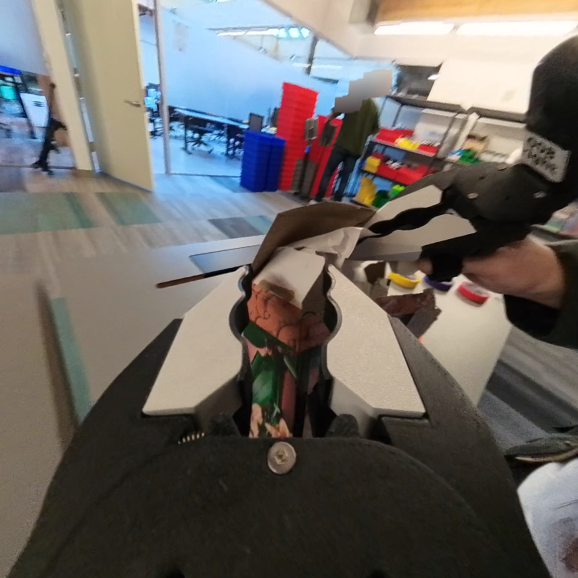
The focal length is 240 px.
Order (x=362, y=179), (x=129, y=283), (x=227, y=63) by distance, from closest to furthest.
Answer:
1. (x=129, y=283)
2. (x=227, y=63)
3. (x=362, y=179)

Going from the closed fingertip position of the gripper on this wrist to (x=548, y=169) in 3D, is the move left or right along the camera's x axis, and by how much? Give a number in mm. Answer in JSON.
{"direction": "right", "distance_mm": 188}

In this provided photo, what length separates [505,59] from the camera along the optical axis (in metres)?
3.452

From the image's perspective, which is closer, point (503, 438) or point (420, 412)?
point (420, 412)

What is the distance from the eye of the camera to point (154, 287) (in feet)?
1.793

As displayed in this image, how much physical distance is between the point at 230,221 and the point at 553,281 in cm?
296.9

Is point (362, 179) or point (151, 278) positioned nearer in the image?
point (151, 278)

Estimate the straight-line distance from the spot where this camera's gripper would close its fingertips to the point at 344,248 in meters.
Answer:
0.043

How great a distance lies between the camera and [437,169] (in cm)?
390.4

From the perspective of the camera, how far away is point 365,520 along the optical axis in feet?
0.138

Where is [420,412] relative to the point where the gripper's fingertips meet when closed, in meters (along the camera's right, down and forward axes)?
(0.034, 0.046, -0.091)

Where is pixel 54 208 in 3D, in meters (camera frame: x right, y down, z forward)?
(-2.178, -0.747, 2.251)

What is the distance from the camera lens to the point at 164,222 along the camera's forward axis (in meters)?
2.510

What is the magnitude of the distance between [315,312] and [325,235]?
6.0cm

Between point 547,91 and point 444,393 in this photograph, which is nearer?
point 444,393

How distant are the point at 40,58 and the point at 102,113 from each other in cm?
61.2

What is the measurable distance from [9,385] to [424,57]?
20.068 ft

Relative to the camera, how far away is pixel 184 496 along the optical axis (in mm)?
45

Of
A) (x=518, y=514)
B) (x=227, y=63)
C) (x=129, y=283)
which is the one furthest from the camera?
(x=227, y=63)

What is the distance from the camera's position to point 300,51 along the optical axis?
4308 mm

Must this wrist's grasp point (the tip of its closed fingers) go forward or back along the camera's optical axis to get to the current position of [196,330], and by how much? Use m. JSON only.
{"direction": "back", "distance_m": 0.065}

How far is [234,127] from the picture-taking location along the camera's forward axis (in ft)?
14.015

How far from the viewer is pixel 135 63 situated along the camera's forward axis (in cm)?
239.4

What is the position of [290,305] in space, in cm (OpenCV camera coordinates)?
(0.1, 1.0, 14.7)

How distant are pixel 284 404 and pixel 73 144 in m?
4.018

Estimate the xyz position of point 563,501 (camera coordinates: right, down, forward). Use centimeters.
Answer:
(25.0, 19.4, 22.1)
